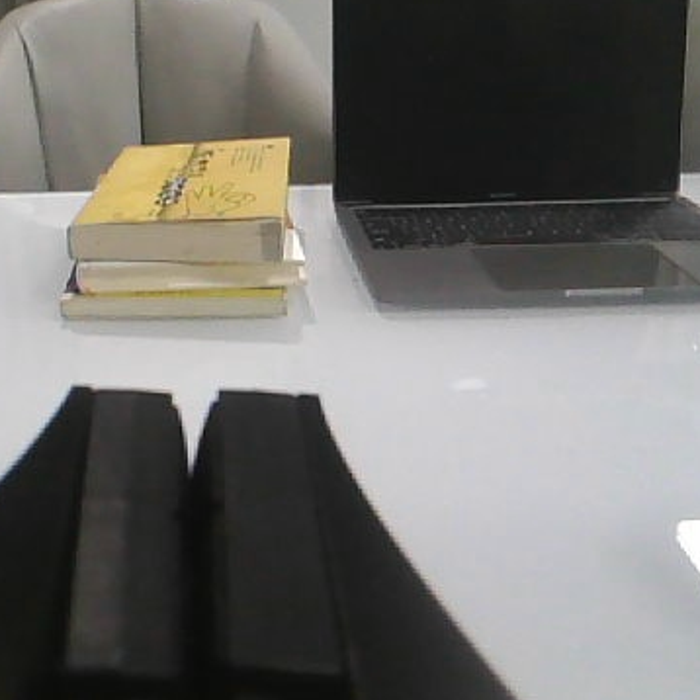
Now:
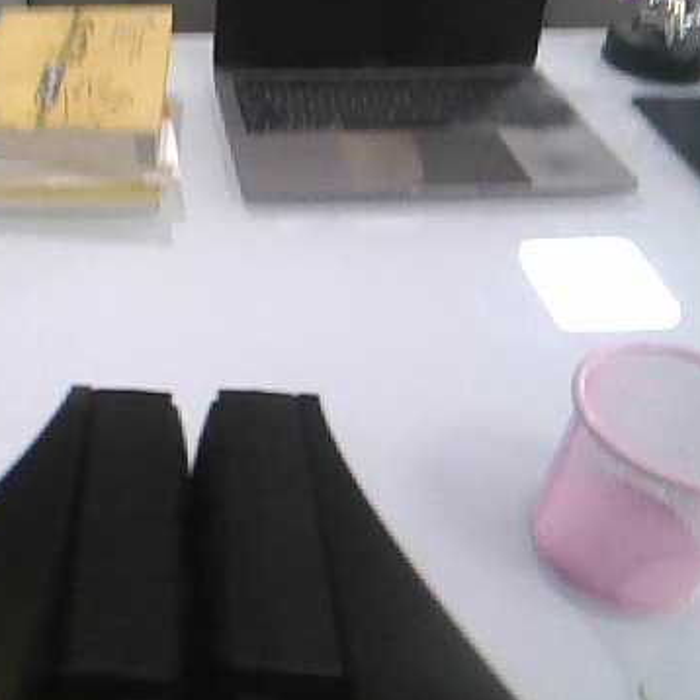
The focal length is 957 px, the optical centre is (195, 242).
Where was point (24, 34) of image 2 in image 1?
[145, 161]
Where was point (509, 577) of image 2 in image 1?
out of view
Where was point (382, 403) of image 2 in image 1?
[564, 484]
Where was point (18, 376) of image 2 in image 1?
hidden
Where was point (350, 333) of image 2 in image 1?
[515, 418]
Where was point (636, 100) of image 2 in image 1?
out of view
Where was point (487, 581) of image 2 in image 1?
out of view
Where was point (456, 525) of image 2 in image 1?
[683, 608]
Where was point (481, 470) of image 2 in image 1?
out of view
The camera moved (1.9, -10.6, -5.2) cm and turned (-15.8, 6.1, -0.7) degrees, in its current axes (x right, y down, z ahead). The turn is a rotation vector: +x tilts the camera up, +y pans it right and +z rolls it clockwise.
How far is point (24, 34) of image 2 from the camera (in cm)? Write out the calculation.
Same point in image 1: (145, 161)
Lens distortion: small
Without the rotation = (145, 161) rotated by (15.8, -6.1, 0.7) degrees = (37, -123)
Disparity in y = -123 - 34 = -157 px
Pixels from centre = -123 - 242 = -365 px
Depth = (focal length * move down - pixels from centre * move ahead) / disparity = (957 * (-10.6) - (-365) * (-5.2)) / (-157) = (-10144.2 - 1898) / (-157) = -12042.2 / (-157) = 76.7 cm
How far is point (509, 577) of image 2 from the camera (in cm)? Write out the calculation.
Same point in image 1: out of view, so can't triangulate
Estimated depth ≈ 45.7 cm
